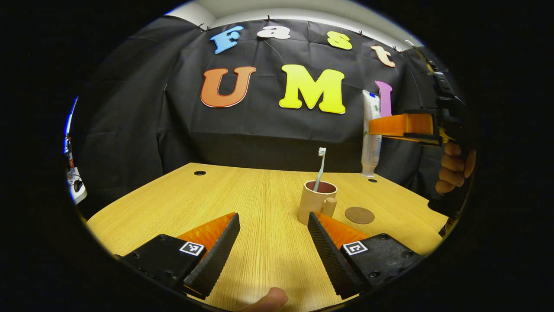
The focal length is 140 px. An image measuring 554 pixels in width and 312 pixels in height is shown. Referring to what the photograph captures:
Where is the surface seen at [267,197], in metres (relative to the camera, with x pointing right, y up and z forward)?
(-0.020, -0.119, 0.378)

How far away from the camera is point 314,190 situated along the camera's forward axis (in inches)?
10.88

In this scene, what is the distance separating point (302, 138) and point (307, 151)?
0.075 metres

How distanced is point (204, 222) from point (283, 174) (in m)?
0.406

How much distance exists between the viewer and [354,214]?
0.289 m

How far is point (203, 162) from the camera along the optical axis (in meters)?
0.655

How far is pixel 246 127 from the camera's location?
1.964 feet

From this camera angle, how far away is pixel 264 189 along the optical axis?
1.412 ft

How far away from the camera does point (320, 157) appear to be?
2.106 ft

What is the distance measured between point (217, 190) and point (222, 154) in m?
0.293

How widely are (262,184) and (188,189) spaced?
9.84 inches

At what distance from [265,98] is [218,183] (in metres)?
0.463

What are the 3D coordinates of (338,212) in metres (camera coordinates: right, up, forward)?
(0.163, -0.152, 0.307)

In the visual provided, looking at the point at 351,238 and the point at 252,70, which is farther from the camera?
the point at 252,70

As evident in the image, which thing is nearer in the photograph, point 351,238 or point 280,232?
point 351,238

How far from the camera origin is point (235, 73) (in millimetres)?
559

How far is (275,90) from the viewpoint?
0.578 meters

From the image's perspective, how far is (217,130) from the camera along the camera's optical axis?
596 mm

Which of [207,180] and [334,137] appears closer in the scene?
[207,180]

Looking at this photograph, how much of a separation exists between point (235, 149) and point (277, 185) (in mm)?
290

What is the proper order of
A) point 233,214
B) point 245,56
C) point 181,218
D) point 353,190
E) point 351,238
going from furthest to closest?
point 245,56 > point 353,190 > point 181,218 > point 233,214 > point 351,238

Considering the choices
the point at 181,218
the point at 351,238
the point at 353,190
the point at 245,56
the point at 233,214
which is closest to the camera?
the point at 351,238

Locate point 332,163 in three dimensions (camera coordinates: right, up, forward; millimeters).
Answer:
(291, -20, 654)
